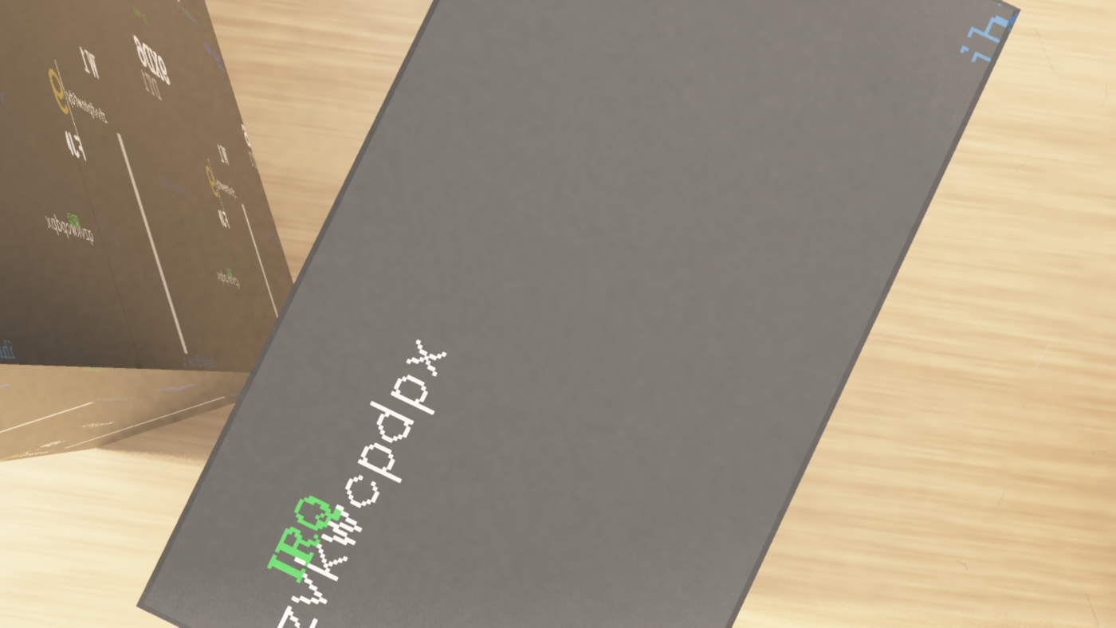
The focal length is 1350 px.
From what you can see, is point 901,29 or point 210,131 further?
point 210,131

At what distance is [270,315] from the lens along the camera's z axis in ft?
0.919

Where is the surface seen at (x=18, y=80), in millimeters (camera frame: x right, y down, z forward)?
(-67, -29, 168)

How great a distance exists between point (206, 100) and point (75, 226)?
0.119 meters

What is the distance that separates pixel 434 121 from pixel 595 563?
4.8 centimetres

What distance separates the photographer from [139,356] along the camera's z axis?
0.181 m

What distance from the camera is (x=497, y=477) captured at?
5.40 inches

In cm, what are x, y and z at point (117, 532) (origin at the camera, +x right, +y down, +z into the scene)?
(-10.4, 5.2, 31.8)

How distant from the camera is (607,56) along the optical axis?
139 mm

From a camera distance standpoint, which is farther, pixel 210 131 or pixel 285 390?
pixel 210 131

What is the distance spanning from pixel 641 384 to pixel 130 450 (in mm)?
214

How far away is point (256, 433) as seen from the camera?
5.41 inches

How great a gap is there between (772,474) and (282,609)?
5.2cm

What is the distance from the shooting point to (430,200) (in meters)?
0.139

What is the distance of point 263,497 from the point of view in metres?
0.137

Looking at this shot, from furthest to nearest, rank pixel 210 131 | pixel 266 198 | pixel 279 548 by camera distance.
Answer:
pixel 266 198 > pixel 210 131 > pixel 279 548

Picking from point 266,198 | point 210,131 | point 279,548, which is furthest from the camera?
point 266,198

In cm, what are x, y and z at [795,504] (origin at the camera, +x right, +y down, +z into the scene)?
(5.6, 4.5, 31.9)

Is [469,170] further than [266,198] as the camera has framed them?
No

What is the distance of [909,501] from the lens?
0.319 metres

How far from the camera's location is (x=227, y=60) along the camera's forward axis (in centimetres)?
32.4
